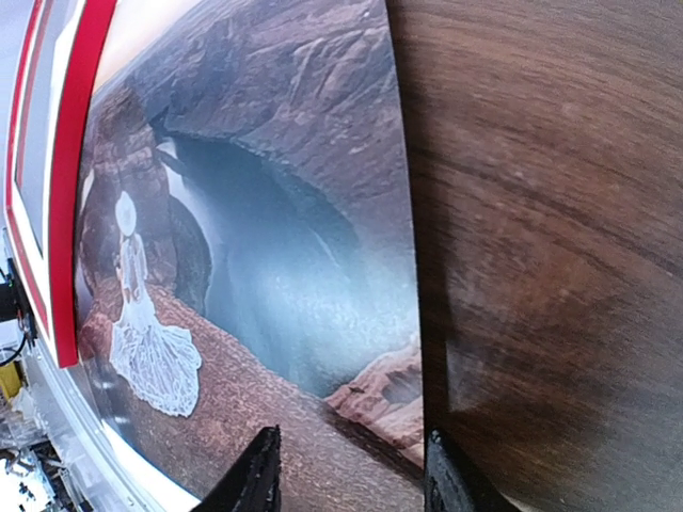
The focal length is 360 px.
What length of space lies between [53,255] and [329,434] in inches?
9.39

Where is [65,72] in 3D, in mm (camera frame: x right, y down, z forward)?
(-171, -111, 154)

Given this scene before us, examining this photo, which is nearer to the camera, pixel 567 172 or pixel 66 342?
pixel 567 172

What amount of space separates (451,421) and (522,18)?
0.341ft

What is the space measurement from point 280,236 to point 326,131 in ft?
0.106

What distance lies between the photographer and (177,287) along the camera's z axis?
0.136 m

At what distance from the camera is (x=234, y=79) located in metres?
0.106

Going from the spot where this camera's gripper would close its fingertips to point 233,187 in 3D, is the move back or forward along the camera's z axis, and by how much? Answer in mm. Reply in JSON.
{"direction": "forward", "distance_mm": 18}

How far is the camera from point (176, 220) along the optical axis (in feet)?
0.428

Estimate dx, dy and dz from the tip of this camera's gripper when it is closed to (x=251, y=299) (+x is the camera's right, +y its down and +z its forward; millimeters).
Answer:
(-32, -40, 21)

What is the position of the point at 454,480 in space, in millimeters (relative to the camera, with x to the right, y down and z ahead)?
(23, 49, 65)

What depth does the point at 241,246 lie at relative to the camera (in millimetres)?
112

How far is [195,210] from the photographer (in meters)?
0.123

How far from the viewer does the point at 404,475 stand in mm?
92

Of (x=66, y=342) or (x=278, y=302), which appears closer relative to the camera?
(x=278, y=302)

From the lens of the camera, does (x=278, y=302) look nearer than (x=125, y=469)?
Yes

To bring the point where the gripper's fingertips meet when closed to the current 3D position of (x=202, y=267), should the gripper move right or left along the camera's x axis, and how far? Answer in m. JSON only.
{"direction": "left", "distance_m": 0.054}

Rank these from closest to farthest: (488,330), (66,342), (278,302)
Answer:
(488,330), (278,302), (66,342)

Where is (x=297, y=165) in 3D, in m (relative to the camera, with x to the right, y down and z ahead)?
(-0.013, -0.024, 0.096)

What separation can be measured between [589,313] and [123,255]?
7.64 inches

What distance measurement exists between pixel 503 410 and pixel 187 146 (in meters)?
0.134

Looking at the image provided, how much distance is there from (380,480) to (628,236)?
0.096 meters

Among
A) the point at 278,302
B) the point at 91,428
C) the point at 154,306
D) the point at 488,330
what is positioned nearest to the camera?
the point at 488,330

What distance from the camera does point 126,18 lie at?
0.144 meters

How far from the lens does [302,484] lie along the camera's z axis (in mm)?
115

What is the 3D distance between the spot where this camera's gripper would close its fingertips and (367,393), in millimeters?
17

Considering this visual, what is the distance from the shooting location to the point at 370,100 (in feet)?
0.270
